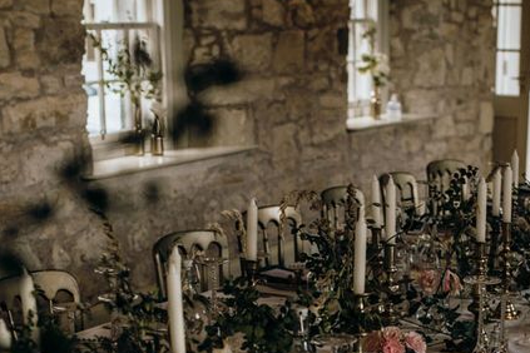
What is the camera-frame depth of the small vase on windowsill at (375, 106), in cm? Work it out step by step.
Edges: (376, 88), (376, 120)
Real size across the line of sight: about 22.4 cm
Size in pixels = 120 - 88 = 32 px
Focal length: about 1100 px
Depth = focal length * real size / size in pixels = 1100 * 22.4 / 32 = 770.0 cm
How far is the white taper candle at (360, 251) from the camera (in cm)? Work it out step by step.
Edges: (361, 206), (358, 296)
Real size across the line of sight: about 19.1 cm
Size in pixels = sqrt((361 - 358)^2 + (296 - 206)^2) = 90 px
Depth = focal length * real size / size in pixels = 1100 * 19.1 / 90 = 233.4 cm
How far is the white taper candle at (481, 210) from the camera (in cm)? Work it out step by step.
Edges: (482, 176), (480, 243)
Real size across the line of sight: about 17.4 cm
Size in pixels = sqrt((482 - 480)^2 + (243 - 176)^2) = 67 px
Depth = focal length * real size / size in pixels = 1100 * 17.4 / 67 = 285.7 cm
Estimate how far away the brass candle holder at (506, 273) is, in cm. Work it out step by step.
Edges: (505, 222), (512, 320)
Real size across the line of sight: about 27.5 cm
Size in pixels = sqrt((512 - 505)^2 + (320 - 222)^2) = 98 px
Depth = focal length * real size / size in pixels = 1100 * 27.5 / 98 = 308.7 cm
